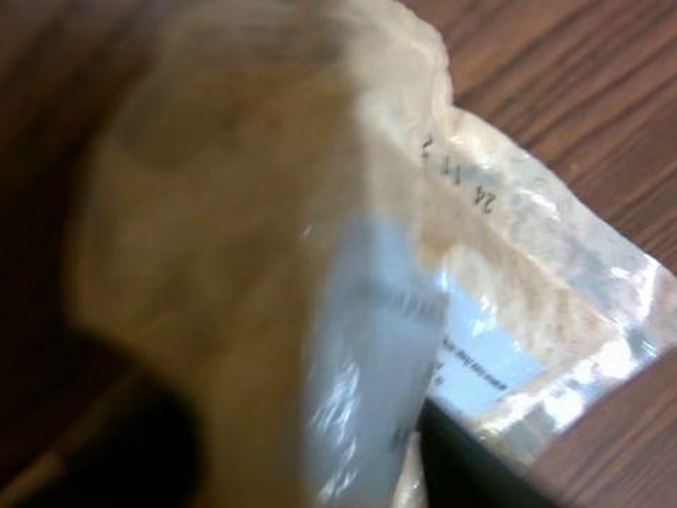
camera to pixel (x=196, y=150) distance pls
[cm] Round it.
=> 9 centimetres
camera to pixel (x=374, y=367) distance pls
[cm] Round it.
=> 8 centimetres
camera to pixel (x=349, y=337) distance pls
[cm] Round it.
=> 7 centimetres
camera to pixel (x=243, y=380) distance pls
[cm] Round it.
=> 7 centimetres
camera to pixel (x=514, y=96) distance pls
[cm] Round it.
=> 12 centimetres
camera to pixel (x=41, y=473) distance pls
[cm] Round it.
=> 10 centimetres
Now find how far pixel (x=349, y=337) is from pixel (x=301, y=30). [cm] Round it.
=> 6 centimetres
Quick check: how far is pixel (x=196, y=150) from pixel (x=514, y=96), in cm? Round it.
=> 8 centimetres
